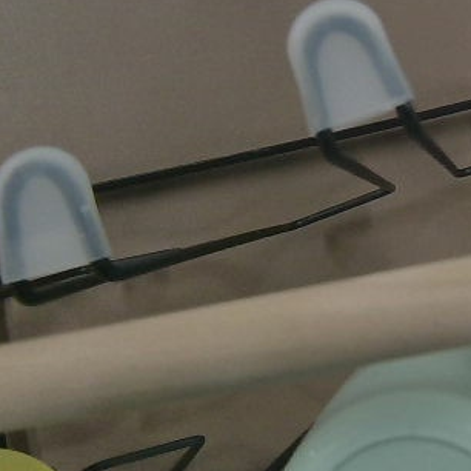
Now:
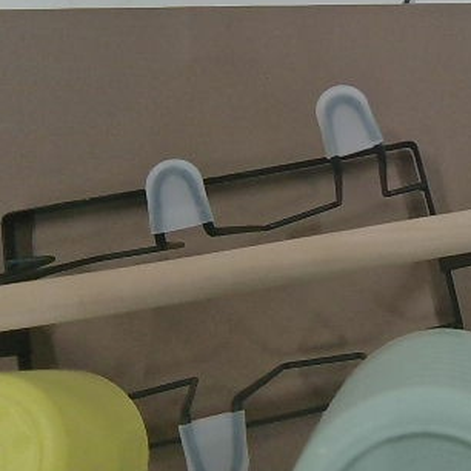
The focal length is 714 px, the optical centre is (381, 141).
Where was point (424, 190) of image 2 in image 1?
out of view
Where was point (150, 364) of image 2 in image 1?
[146, 411]
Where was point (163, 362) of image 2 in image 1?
[164, 409]
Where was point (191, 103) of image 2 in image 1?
[192, 58]
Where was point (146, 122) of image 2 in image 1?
[135, 85]
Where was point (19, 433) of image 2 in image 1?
out of view
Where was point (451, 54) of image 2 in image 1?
out of view
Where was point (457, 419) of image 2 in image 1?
out of view
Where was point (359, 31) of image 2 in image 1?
out of view
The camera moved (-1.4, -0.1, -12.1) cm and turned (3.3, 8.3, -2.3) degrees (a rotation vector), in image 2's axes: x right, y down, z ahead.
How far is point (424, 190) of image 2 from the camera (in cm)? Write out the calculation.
In image 1: out of view, so can't triangulate
Depth by eye: about 40.9 cm
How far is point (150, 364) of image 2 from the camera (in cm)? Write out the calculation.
In image 1: (146, 411)
Lens distortion: small
Corrected for the turn = (146, 411) rotated by (-3.3, -8.3, 2.3) degrees = (4, 465)
Disparity in x = 4 - 150 = -146 px
Pixels from centre = 4 - 381 = -377 px
Depth = (focal length * move right - pixels from centre * move ahead) / disparity = (714 * (-1.4) - (-377) * (-12.1)) / (-146) = (-999.6 - 4561.7) / (-146) = -5561.3 / (-146) = 38.1 cm
